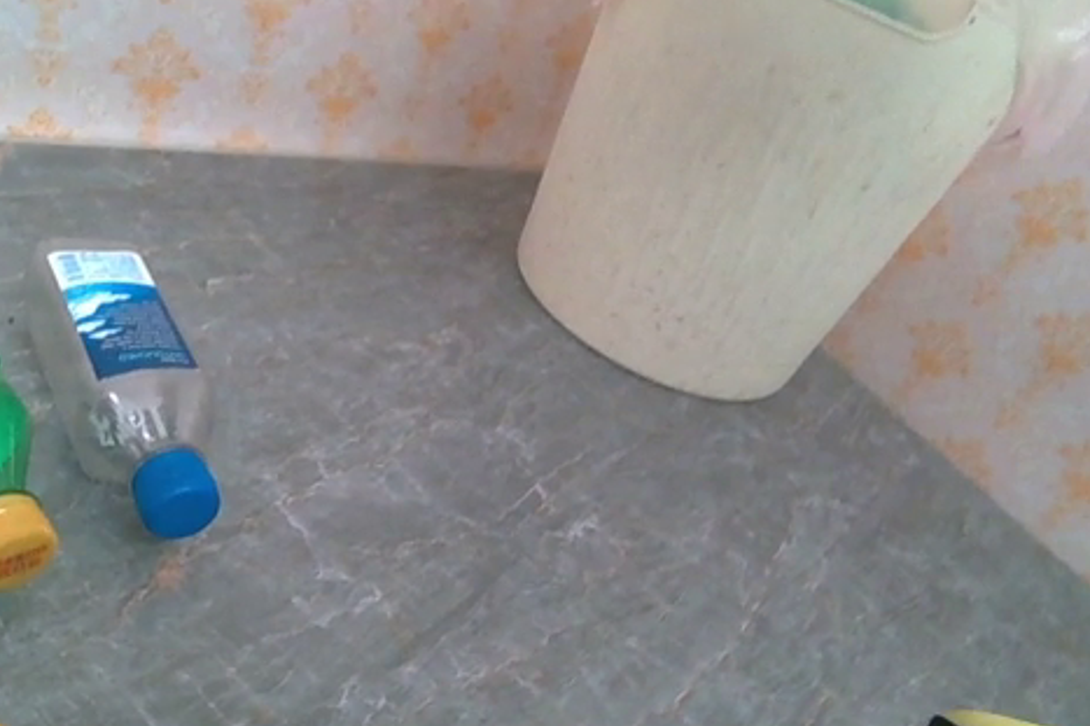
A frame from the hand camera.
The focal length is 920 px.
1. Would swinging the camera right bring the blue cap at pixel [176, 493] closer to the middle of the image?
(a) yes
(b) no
b
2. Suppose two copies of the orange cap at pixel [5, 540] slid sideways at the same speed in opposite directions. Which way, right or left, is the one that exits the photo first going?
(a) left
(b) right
a
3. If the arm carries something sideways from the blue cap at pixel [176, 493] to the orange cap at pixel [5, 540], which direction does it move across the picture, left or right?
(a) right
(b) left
b
